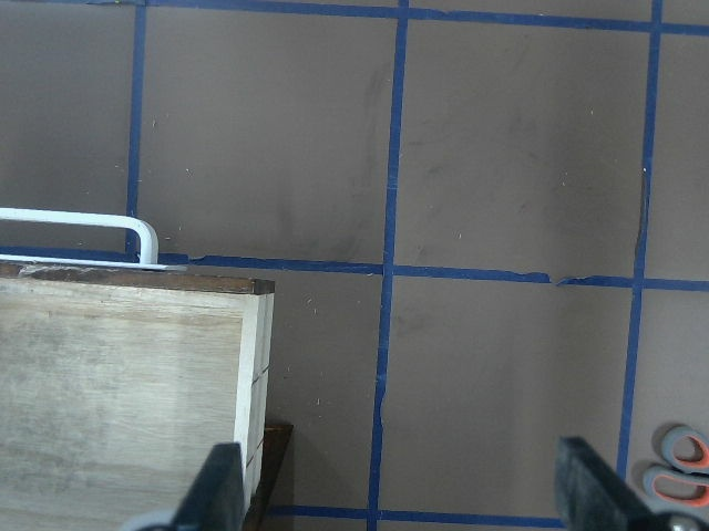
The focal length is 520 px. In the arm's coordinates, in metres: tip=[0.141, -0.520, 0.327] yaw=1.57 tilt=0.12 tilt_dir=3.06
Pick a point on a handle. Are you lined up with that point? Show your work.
Handle: pixel (13, 215)
Going straight down, the gripper lands at: (369, 332)
Error right in the image ~ -0.233 m
Error up in the image ~ 0.098 m
Image right, in the arm's axes = (cos(yaw), sin(yaw)) = (cos(1.57), sin(1.57)) = (0.001, 1.000)
Image up, in the arm's axes = (-sin(yaw), cos(yaw)) = (-1.000, 0.001)
Move = error right * image right + error up * image up = -0.233 * (0.001, 1.000) + 0.098 * (-1.000, 0.001) = (-0.098, -0.233) m
Target = tip + move = (0.141, -0.520) + (-0.098, -0.233) = (0.043, -0.753) m
Length of the move = sqrt((-0.098)**2 + (-0.233)**2) = 0.253 m
Lined up (within 0.02 m)? 0.253 >= 0.02, so no
